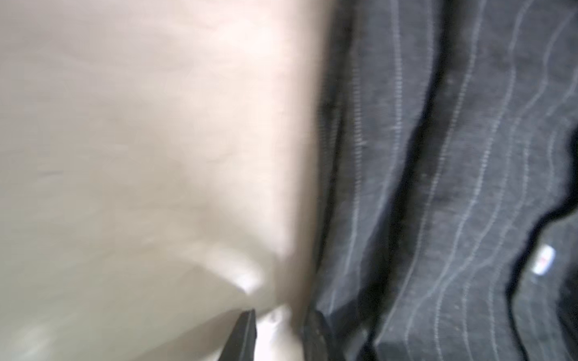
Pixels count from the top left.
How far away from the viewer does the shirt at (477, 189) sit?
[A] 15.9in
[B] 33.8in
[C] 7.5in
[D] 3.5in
D
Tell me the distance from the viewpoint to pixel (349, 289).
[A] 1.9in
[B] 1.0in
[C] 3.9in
C
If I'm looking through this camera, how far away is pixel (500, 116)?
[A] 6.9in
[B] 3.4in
B
